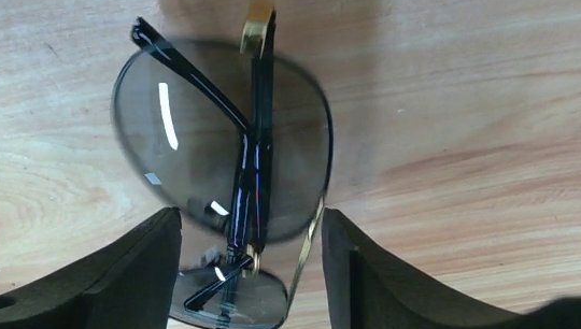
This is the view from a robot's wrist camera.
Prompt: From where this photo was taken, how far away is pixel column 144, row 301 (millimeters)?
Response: Approximately 106 millimeters.

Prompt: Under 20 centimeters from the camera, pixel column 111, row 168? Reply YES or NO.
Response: YES

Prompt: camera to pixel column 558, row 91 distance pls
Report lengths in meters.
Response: Close to 0.138 meters.

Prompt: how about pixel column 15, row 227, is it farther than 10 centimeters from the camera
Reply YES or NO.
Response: YES

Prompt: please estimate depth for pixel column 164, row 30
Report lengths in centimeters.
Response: It's 12.7 centimeters away.

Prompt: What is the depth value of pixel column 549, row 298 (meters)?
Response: I'd estimate 0.198 meters.

